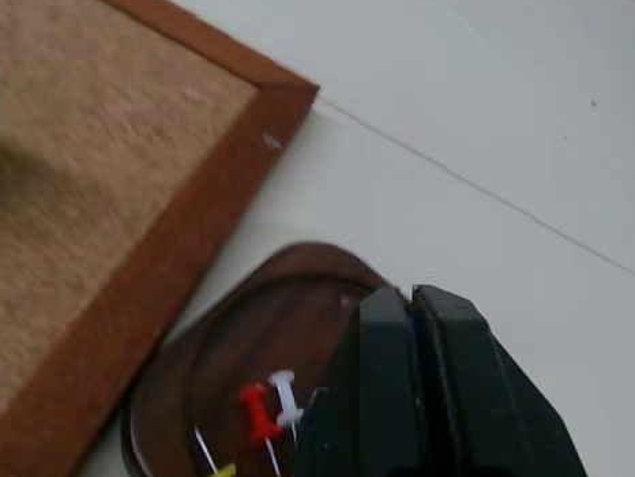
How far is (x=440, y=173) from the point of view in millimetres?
222

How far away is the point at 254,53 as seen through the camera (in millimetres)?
207

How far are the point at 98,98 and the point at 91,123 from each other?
0.011m

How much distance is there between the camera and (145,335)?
0.131m

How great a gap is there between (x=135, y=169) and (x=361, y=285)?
76mm

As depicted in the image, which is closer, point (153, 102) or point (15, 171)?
point (15, 171)

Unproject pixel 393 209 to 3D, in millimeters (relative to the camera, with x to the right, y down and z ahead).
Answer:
(28, -11, 198)

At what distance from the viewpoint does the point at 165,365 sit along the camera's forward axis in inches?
5.11

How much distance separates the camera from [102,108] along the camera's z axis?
16.9 cm

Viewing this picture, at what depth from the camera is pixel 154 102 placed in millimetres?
178

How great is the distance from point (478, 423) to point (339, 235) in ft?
0.400

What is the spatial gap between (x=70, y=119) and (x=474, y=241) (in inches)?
5.73

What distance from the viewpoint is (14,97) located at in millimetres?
160

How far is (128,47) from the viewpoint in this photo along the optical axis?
189 mm

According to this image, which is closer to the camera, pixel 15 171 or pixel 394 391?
pixel 394 391

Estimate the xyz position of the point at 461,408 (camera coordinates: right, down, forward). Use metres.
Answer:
(0.017, 0.020, 0.062)

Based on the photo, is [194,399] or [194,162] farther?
[194,162]

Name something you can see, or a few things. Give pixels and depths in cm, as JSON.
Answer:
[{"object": "tray", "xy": [218, 386], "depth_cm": 13.4}]
